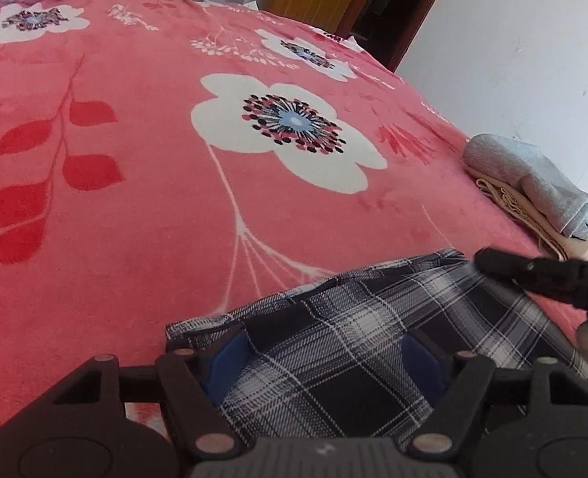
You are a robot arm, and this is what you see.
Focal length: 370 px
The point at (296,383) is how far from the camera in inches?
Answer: 5.3 inches
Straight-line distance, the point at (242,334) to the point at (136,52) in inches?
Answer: 17.7 inches
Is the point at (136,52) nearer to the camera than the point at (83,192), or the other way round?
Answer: the point at (83,192)
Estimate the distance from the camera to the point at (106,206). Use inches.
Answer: 8.5 inches
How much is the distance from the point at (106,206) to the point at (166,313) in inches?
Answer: 3.6 inches
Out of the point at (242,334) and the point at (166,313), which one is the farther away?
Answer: the point at (166,313)
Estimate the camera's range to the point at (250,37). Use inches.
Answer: 26.1 inches
